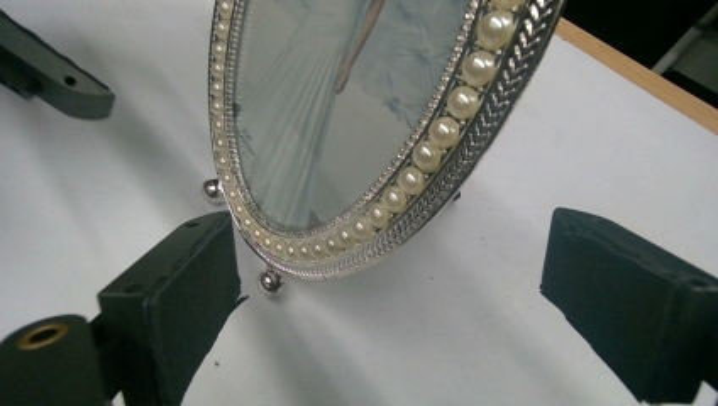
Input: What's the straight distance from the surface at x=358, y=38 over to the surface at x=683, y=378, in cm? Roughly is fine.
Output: Around 11 centimetres, point to point.
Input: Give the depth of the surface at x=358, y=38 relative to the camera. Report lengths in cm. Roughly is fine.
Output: That's 11 centimetres.
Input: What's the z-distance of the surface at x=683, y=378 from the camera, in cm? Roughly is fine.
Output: Around 6 centimetres.
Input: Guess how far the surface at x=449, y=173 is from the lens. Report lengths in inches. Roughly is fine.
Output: 4 inches.
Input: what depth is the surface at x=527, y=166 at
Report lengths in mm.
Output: 236 millimetres from the camera.
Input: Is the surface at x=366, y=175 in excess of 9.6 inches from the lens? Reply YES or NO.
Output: NO
